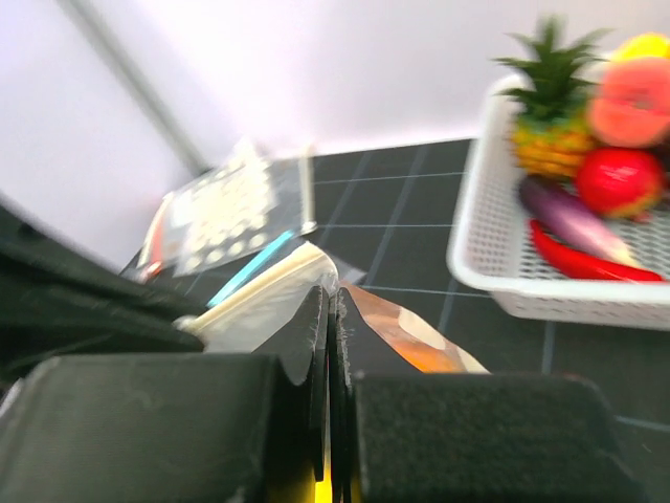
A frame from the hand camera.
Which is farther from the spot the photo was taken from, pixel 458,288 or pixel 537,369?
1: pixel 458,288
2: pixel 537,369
1
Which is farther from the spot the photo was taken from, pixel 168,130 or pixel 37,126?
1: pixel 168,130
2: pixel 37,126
1
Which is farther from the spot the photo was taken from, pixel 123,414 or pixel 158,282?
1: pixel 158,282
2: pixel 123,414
1
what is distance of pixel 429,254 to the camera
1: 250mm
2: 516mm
2
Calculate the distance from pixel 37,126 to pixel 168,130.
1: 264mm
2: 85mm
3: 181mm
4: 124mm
1
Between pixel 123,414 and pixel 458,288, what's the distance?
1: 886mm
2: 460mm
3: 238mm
2
